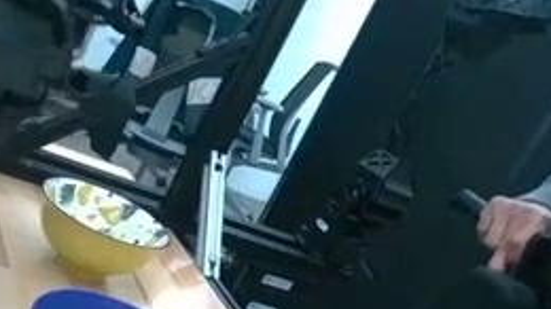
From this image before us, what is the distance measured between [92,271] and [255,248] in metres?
0.362

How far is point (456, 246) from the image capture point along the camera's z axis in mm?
2797

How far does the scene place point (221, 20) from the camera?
3017mm

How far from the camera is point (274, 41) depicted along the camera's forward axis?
813 mm

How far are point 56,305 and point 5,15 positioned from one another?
19.0cm

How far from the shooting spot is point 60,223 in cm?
54.9

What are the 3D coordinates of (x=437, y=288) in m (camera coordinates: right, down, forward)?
(0.606, 0.525, 2.791)

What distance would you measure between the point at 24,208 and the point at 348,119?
2.672 metres

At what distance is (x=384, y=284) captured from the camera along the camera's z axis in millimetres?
2999

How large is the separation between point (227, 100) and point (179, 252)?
18.6 cm

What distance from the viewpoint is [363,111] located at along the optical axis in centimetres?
321.9

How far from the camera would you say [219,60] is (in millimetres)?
802

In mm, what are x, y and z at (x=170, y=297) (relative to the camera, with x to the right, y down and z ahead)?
(-100, 137, 648)

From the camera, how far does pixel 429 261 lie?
9.407 ft

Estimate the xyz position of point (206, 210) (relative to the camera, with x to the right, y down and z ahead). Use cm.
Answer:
(-8.1, 6.5, 79.9)

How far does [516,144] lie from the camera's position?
2.718 m
